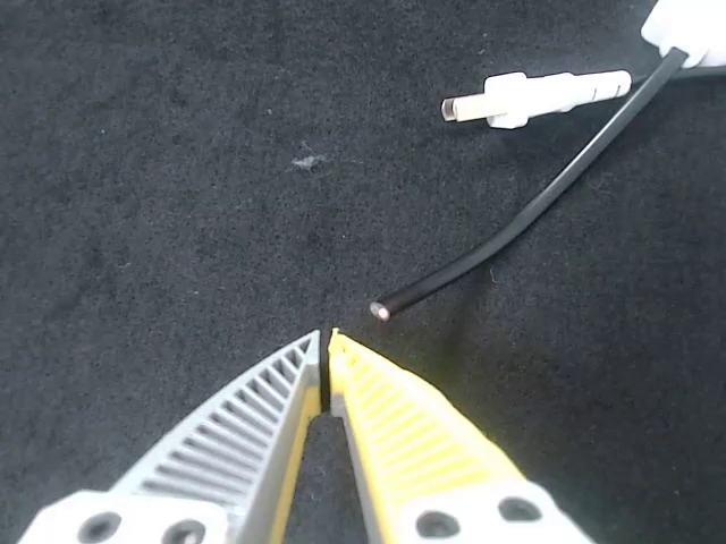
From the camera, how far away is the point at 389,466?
0.09 m

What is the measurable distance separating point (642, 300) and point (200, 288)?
0.13 metres

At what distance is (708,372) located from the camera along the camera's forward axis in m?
0.14

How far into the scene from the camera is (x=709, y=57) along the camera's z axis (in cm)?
14.9

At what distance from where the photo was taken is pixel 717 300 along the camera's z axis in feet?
0.47

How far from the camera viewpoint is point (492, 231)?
0.503 feet

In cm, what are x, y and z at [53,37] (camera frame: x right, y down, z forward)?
(-10.4, -8.0, 18.1)

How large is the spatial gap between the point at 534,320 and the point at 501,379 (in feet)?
0.06

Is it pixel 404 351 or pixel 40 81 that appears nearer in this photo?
pixel 404 351

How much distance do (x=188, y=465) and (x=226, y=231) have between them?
87 mm

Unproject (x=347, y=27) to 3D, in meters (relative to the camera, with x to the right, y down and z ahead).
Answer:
(-0.001, -0.079, 0.173)

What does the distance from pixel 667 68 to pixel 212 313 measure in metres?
0.15

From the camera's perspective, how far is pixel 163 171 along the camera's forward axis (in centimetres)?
16.6

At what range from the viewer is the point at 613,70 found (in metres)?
0.16

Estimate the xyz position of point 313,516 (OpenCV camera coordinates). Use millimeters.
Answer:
(-10, 67, 139)

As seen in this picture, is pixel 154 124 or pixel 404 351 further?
pixel 154 124

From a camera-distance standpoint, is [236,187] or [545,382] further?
[236,187]

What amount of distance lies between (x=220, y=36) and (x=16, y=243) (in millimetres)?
95

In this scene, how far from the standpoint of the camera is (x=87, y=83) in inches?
6.91

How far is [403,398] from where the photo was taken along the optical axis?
0.10 meters

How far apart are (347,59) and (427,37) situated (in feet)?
0.09
